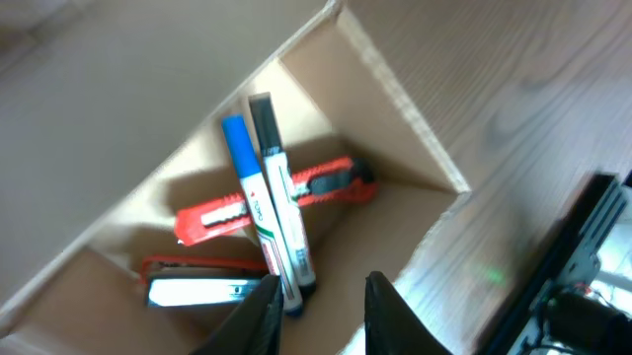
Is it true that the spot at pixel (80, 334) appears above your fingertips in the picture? No.
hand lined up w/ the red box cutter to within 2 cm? No.
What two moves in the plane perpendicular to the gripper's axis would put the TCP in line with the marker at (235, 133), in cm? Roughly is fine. 5 to the left, 1 up
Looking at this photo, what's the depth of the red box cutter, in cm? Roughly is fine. 24
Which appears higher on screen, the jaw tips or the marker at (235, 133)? The marker at (235, 133).
